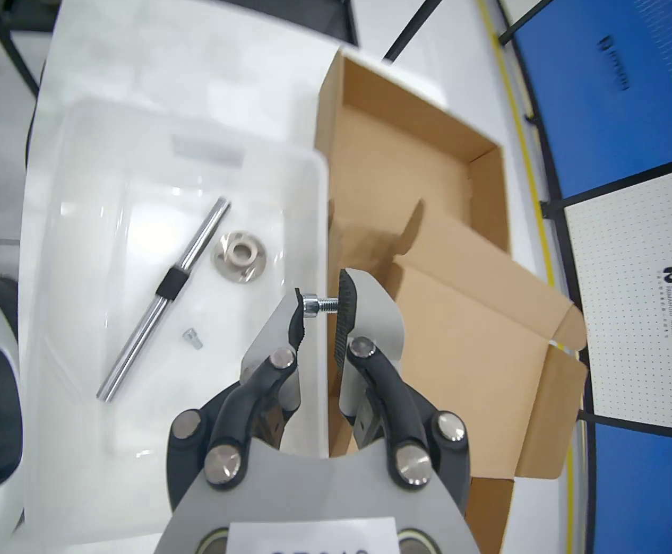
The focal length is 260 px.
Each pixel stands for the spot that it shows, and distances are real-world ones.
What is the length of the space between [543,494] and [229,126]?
2.151m

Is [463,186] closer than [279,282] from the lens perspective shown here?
No

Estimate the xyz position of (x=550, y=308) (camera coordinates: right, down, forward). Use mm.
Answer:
(292, 44, 346)

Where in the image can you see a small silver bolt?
(317, 306)

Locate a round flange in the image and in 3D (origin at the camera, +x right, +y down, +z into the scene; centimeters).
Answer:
(239, 256), at (-10.6, -2.1, 27.3)

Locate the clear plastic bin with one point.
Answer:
(316,167)

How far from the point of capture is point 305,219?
254mm

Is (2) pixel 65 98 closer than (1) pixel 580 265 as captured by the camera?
Yes

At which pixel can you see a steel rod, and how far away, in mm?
[168,294], 243 mm

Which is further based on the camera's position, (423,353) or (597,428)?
(597,428)

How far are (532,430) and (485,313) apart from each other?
7.16 inches

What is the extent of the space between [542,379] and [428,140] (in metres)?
0.410

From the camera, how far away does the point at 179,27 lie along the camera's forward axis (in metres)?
0.298

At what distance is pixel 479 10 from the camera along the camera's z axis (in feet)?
6.595

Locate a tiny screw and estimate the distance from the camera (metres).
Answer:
(192, 337), 0.256 metres

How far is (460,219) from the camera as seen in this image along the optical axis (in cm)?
44.4

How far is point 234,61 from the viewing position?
0.322m

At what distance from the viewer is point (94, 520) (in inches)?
7.70

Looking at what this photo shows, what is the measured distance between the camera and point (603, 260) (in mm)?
1499

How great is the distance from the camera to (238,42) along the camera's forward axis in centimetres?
32.7

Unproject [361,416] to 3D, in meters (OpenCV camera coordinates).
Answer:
(0.008, 0.047, 0.085)

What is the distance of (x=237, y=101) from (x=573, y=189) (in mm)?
2197
